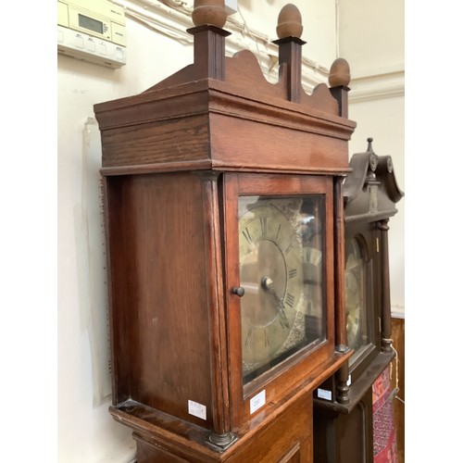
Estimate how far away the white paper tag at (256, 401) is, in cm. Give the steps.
Edges: (265, 389), (250, 414)
Actual size: about 5.9 cm
Size in pixels = sqrt((265 - 250)^2 + (414 - 389)^2) = 29 px
Focal length: about 430 px
Distance = focal length * actual size / size in pixels = 430 * 5.9 / 29 = 87.5 cm
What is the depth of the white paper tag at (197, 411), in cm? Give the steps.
Edges: (188, 400), (205, 420)
Actual size: about 5.3 cm
Size in pixels = sqrt((205 - 188)^2 + (420 - 400)^2) = 26 px
Distance = focal length * actual size / size in pixels = 430 * 5.3 / 26 = 87.7 cm
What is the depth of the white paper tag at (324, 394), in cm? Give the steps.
Edges: (317, 392), (332, 396)
Actual size: about 4.8 cm
Size in pixels = sqrt((332 - 317)^2 + (396 - 392)^2) = 16 px
Distance = focal length * actual size / size in pixels = 430 * 4.8 / 16 = 129.0 cm
